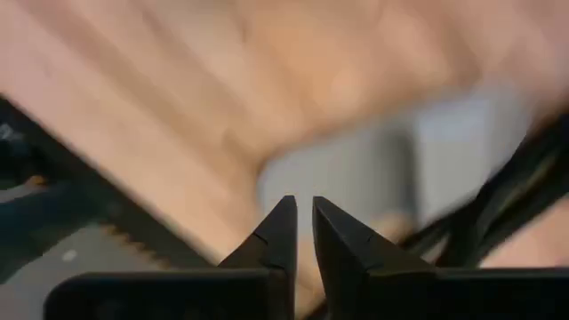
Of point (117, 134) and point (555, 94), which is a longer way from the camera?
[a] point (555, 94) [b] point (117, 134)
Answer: [a]
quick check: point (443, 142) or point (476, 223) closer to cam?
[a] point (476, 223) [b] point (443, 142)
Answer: [b]
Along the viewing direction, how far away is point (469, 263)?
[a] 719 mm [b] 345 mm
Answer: [b]
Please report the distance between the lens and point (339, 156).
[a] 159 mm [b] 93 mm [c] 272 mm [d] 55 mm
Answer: [c]
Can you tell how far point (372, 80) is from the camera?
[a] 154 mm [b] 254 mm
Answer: [b]
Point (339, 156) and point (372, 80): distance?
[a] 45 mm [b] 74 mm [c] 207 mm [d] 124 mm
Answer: [b]
